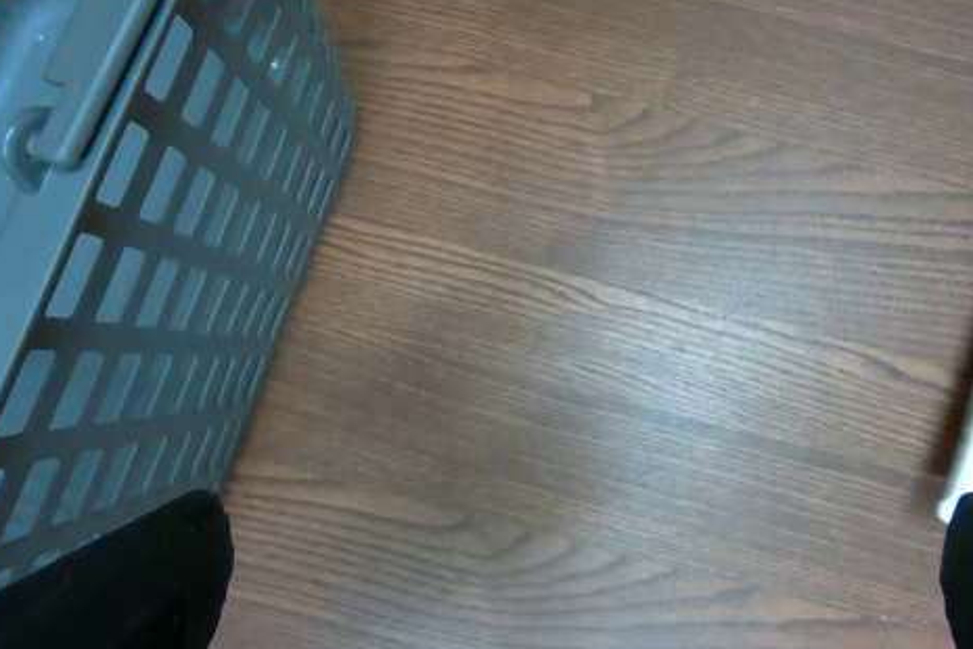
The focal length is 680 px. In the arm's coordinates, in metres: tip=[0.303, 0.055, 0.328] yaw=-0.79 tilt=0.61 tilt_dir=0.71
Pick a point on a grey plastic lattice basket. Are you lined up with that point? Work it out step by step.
Grey plastic lattice basket: at (130, 97)
Going straight down, the gripper lands at: (551, 427)
Gap right in the image ≈ -0.122 m
Gap up in the image ≈ 0.101 m
Image right, in the arm's axes = (cos(yaw), sin(yaw)) = (cos(-0.79), sin(-0.79)) = (0.704, -0.710)
Image up, in the arm's axes = (-sin(yaw), cos(yaw)) = (0.710, 0.704)
Move = gap right · image right + gap up · image up = -0.122 · (0.704, -0.710) + 0.101 · (0.710, 0.704) = (-0.014, 0.158) m
Target = tip + move = (0.303, 0.055) + (-0.014, 0.158) = (0.289, 0.213) m
Length of the move = √((-0.014)² + 0.158²) = 0.159 m
Lined up (within 0.02 m)? 0.159 ≥ 0.02, so no
